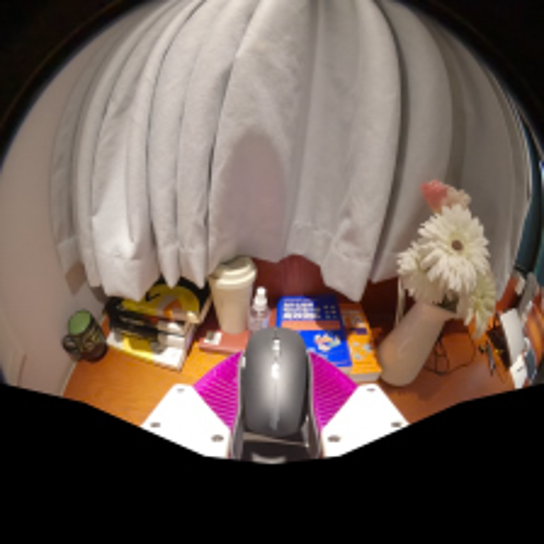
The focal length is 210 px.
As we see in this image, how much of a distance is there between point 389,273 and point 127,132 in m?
0.505

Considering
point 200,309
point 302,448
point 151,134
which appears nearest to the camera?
point 151,134

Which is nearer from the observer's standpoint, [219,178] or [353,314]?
[219,178]

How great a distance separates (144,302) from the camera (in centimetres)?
40.5

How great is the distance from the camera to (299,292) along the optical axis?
526mm

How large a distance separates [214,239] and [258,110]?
190 mm

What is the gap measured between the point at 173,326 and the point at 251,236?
0.235 metres

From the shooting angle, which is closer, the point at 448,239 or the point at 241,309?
the point at 448,239

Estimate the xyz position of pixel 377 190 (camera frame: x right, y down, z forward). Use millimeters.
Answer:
(135, -104, 236)

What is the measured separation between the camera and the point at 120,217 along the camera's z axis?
0.231m

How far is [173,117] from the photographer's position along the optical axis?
0.606 ft

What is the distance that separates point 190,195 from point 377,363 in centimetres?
45.1

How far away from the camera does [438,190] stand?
20.3 cm

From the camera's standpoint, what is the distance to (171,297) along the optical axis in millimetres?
426

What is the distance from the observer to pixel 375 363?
37.4 cm

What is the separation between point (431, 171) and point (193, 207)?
37.3cm

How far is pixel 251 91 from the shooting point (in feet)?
0.608

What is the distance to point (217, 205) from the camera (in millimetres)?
267

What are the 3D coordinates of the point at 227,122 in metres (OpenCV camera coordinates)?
(-0.055, -0.179, 0.205)

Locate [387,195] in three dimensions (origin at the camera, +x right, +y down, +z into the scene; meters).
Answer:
(0.151, -0.100, 0.238)

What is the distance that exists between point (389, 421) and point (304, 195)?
0.387 metres

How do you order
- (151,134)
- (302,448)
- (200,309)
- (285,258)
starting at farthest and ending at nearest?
1. (285,258)
2. (200,309)
3. (302,448)
4. (151,134)
